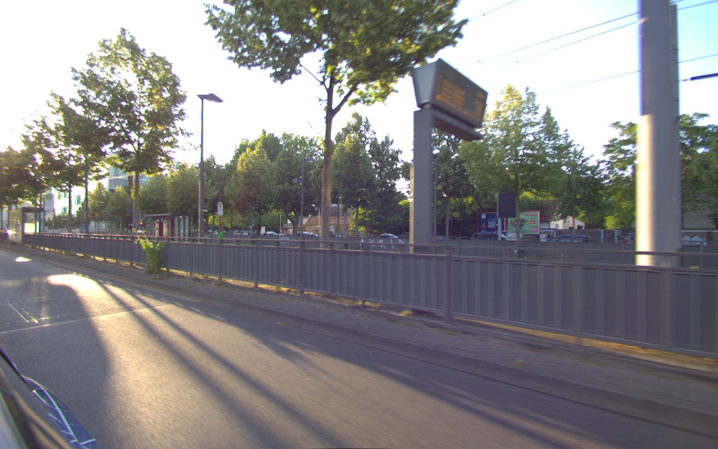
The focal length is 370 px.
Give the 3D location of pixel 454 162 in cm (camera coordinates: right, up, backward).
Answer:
(825, 484, -3042)

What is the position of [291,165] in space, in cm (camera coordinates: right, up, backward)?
(-718, 645, -4302)

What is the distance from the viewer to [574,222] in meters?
25.3

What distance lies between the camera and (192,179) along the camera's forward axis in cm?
3445

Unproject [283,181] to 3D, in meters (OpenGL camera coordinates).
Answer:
(-7.87, 4.57, -42.12)

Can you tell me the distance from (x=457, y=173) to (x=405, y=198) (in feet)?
15.7

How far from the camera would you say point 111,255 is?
13471mm

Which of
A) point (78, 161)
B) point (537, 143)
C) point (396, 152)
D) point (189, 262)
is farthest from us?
point (396, 152)

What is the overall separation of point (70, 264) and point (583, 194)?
28221 millimetres

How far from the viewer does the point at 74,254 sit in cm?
1676

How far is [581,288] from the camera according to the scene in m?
3.76

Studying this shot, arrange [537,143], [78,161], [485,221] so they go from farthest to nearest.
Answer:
[485,221] → [78,161] → [537,143]

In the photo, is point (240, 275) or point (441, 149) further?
point (441, 149)

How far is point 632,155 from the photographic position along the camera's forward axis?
134 feet

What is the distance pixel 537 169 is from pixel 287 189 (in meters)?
30.3

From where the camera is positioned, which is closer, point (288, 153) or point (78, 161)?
point (78, 161)

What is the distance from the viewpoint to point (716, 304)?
10.2 ft

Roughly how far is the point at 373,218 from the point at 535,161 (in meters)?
46.2

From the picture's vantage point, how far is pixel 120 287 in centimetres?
934

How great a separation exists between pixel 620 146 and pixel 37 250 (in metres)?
49.3

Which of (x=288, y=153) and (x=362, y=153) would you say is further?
(x=288, y=153)

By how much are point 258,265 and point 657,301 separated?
20.2ft

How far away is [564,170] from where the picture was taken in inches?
546
